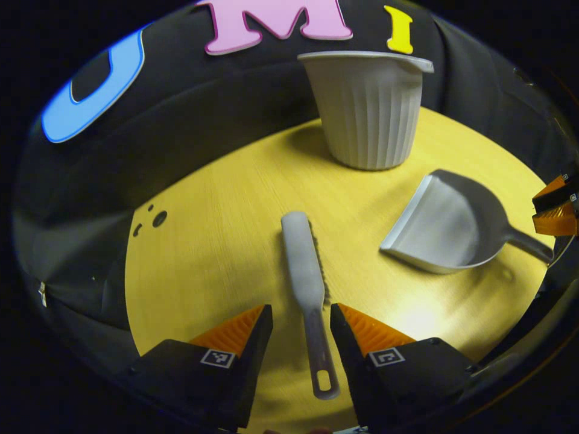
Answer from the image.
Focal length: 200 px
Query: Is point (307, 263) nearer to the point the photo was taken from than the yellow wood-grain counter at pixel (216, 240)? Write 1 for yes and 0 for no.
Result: 1
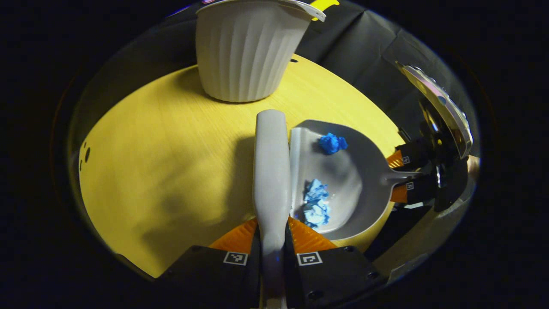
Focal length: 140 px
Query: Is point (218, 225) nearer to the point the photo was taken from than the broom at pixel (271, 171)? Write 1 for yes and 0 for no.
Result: 0
